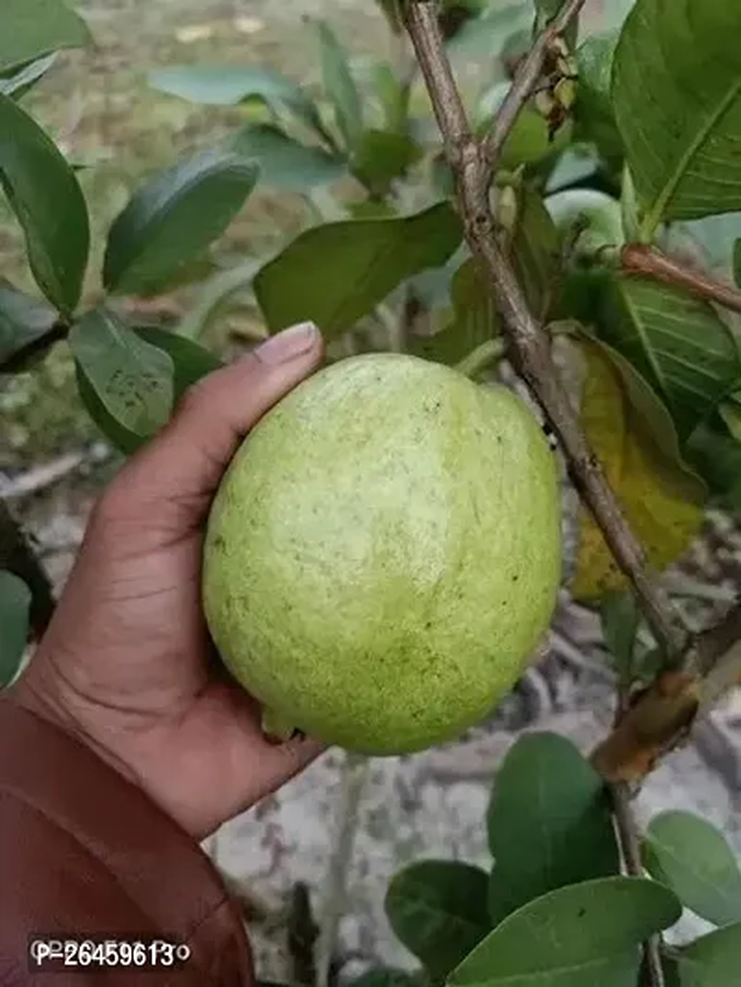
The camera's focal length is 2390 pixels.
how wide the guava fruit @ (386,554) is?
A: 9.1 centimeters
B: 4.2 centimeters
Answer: A
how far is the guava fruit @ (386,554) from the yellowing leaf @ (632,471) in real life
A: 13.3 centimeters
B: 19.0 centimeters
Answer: A
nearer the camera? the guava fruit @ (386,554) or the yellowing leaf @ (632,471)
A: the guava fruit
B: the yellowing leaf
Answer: A
